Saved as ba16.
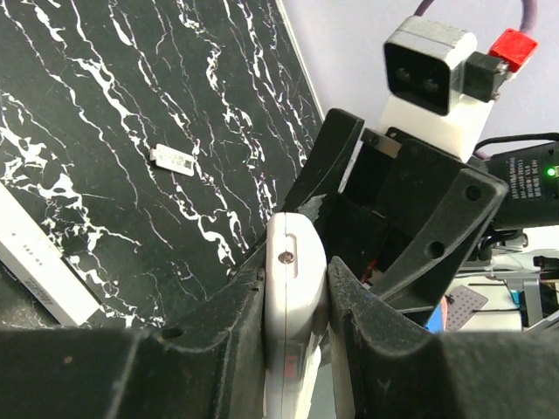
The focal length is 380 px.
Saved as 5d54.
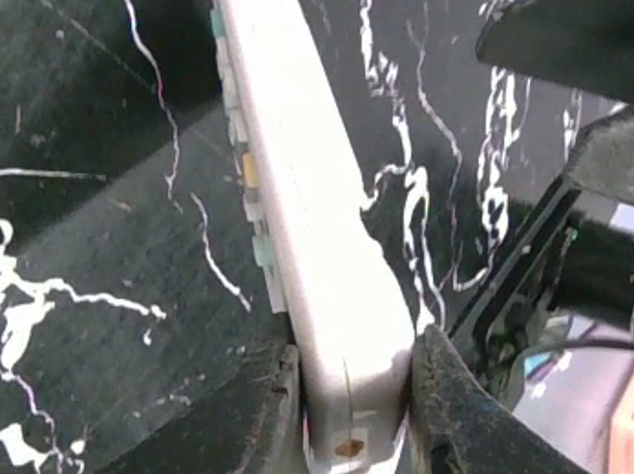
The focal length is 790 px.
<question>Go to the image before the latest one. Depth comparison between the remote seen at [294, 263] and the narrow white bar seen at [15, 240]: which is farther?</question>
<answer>the narrow white bar</answer>
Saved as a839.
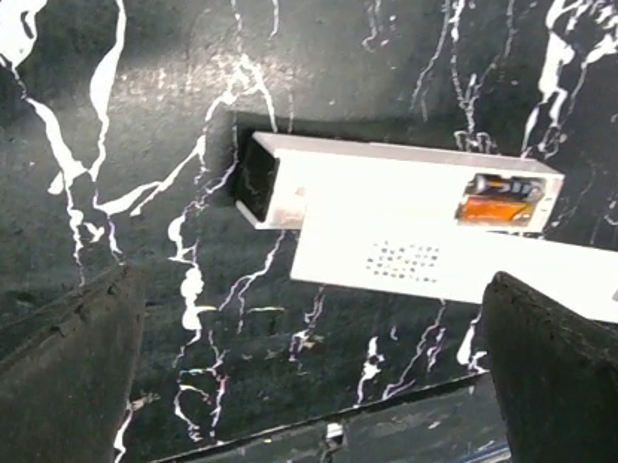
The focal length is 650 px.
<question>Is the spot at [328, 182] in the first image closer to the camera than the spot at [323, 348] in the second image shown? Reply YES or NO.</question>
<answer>NO</answer>
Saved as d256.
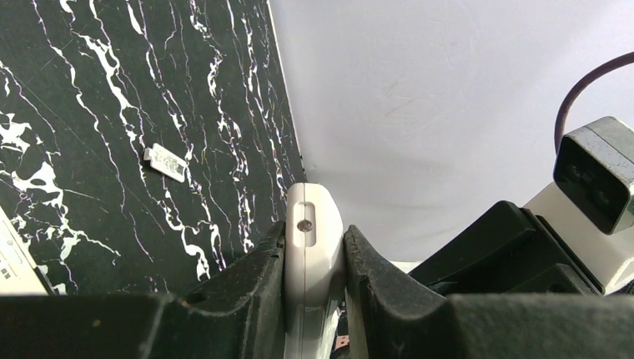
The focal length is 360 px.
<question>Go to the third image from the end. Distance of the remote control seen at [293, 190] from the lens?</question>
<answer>5.6 in</answer>
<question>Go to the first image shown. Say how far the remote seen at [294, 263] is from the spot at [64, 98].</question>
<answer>12.4 in</answer>
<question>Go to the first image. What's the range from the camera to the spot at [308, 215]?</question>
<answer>8.6 in</answer>
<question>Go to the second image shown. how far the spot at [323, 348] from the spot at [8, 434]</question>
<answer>4.8 in</answer>
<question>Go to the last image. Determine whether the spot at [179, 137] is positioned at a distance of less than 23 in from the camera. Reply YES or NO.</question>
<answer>YES</answer>
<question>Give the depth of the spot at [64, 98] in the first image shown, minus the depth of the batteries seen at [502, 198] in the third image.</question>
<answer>2.6 in</answer>
